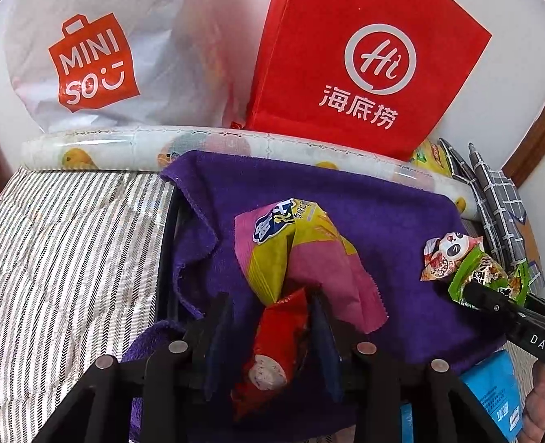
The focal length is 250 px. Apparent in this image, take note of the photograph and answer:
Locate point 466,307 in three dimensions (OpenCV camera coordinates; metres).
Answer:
(0.213, 0.090, 0.202)

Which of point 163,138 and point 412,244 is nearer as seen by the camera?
point 163,138

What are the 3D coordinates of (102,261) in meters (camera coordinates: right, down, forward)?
(-0.127, 0.028, 0.155)

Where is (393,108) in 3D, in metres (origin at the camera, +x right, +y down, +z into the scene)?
(0.142, -0.135, 0.249)

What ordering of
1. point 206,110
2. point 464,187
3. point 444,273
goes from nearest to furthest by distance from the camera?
point 444,273, point 206,110, point 464,187

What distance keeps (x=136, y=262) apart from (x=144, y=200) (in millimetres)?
64

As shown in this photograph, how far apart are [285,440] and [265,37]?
352 millimetres

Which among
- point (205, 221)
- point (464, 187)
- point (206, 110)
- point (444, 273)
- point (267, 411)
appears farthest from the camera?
point (464, 187)

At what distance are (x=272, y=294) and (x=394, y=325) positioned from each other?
123 mm

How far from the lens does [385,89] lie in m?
0.23

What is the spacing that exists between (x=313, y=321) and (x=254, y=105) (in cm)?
23.2

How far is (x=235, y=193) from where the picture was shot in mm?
219

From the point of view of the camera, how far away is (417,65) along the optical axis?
0.20m

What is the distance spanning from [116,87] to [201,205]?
140mm

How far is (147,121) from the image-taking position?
20.5 cm

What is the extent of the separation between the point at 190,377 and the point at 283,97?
258mm

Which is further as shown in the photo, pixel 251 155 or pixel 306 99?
pixel 306 99

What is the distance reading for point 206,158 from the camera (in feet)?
0.67

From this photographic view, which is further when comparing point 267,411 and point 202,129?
point 202,129

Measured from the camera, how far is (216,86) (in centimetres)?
23.2

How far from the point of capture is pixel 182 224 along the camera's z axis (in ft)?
0.54

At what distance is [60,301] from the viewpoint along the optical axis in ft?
0.41

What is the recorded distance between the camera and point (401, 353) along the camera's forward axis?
6.31 inches
